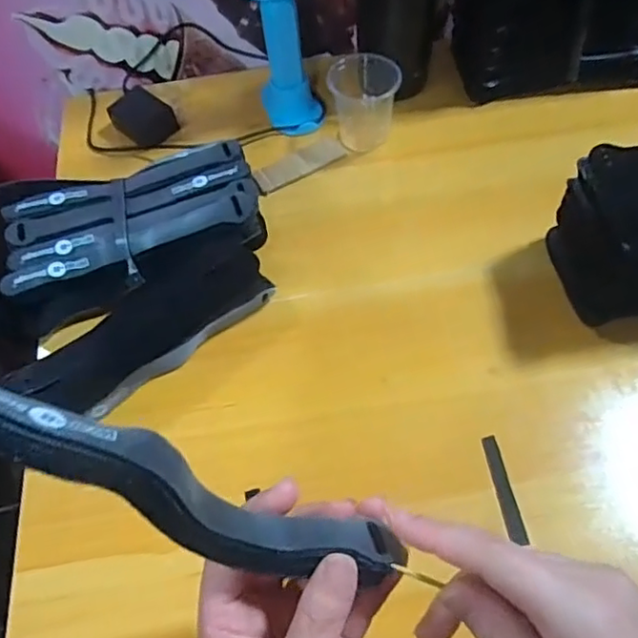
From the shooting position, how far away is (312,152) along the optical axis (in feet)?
1.928

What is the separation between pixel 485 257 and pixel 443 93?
0.763 ft

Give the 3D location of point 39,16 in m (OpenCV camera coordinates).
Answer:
(-0.301, -0.326, 0.650)

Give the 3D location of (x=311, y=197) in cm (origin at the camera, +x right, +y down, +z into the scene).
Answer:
(-0.7, -11.0, 55.3)

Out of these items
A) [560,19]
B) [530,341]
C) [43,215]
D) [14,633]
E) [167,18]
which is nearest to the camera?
[14,633]

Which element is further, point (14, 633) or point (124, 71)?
point (124, 71)

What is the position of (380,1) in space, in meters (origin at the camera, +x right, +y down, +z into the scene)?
(0.060, -0.305, 0.581)

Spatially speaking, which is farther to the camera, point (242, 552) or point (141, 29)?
point (141, 29)

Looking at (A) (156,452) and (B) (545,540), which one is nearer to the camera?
(A) (156,452)

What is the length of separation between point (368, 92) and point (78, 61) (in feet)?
1.168

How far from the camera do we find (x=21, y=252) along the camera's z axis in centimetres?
49.2

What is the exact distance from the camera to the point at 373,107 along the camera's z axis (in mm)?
583

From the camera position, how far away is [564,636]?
218 mm

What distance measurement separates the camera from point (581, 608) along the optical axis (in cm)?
21.9

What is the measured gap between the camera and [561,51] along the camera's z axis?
0.593 m

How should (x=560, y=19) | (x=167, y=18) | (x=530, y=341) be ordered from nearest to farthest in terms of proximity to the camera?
(x=530, y=341)
(x=560, y=19)
(x=167, y=18)

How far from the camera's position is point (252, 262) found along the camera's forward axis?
0.483m

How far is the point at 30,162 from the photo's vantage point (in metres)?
0.774

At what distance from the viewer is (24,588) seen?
1.279ft

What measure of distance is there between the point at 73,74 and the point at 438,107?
0.426 m

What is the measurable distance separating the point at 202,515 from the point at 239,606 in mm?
57

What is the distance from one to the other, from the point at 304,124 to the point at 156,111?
0.155 m

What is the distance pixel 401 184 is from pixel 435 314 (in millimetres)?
159
